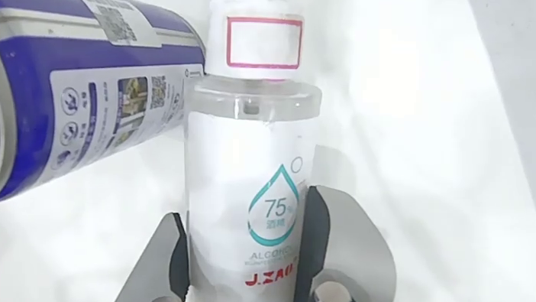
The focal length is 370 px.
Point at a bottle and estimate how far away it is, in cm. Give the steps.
Position in the image: (250, 120)
Opposite edges: (186, 112), (315, 129)
Span in the image = √((315 − 186)² + (129 − 112)²) = 130 px
Actual span ≈ 3.3 cm
Depth = focal length × actual span / span in the image = 370 × 3.3 / 130 = 9.4 cm
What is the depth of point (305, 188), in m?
0.104
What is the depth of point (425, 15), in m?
0.114
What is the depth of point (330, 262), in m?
0.091
